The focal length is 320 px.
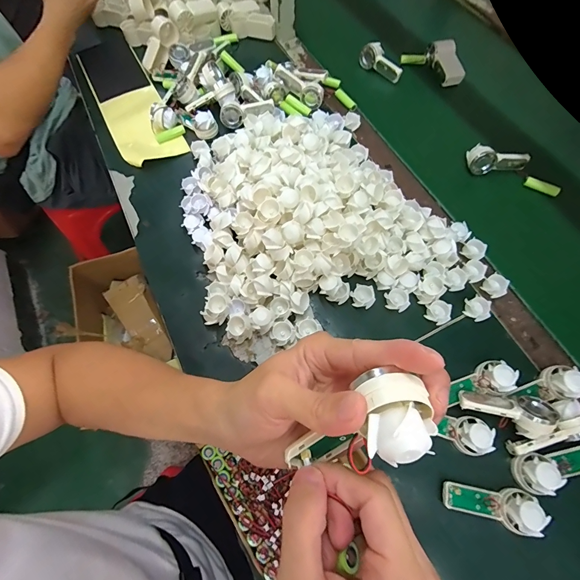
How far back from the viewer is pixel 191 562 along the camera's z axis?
0.390m

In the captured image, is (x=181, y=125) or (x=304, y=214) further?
(x=181, y=125)

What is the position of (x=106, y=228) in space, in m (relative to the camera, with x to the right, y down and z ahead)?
(-0.760, -0.256, 1.341)

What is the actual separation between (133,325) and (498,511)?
0.918m

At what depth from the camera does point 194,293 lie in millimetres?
445

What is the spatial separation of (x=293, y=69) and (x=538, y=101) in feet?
1.797

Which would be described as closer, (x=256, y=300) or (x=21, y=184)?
(x=256, y=300)

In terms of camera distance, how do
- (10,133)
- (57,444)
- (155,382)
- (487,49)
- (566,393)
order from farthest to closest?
(57,444), (487,49), (10,133), (566,393), (155,382)

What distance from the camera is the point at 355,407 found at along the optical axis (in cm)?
14.8

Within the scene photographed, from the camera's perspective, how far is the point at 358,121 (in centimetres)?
54.7

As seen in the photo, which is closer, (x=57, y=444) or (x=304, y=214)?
(x=304, y=214)

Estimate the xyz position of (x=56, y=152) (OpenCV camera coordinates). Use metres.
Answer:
(-0.496, -0.292, 0.687)

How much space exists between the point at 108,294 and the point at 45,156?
37.4 cm

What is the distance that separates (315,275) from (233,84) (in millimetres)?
395

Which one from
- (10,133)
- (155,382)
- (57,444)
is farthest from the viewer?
(57,444)

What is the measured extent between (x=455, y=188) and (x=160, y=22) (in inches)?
28.12

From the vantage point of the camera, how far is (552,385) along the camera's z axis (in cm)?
37.7

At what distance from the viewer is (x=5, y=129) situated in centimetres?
48.8

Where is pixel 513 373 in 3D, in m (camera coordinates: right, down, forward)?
(0.251, 0.094, 0.363)

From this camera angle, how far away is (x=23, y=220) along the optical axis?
1134 mm

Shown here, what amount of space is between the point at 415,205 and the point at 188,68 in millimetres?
459

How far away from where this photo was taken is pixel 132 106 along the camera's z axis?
590 millimetres

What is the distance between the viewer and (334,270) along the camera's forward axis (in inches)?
16.26
